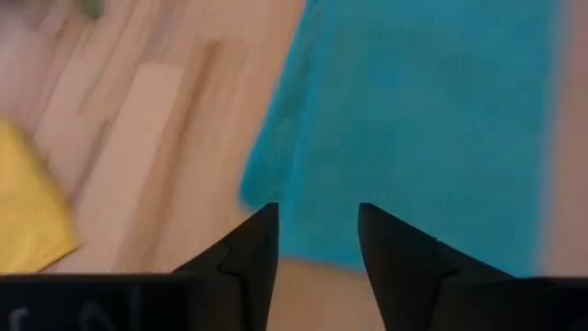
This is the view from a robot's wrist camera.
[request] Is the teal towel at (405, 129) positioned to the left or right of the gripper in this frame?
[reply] The answer is right.
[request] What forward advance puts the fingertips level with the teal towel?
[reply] 7.7 centimeters along the approach axis.
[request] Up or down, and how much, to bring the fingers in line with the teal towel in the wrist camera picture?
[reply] You need 1.7 centimeters up.
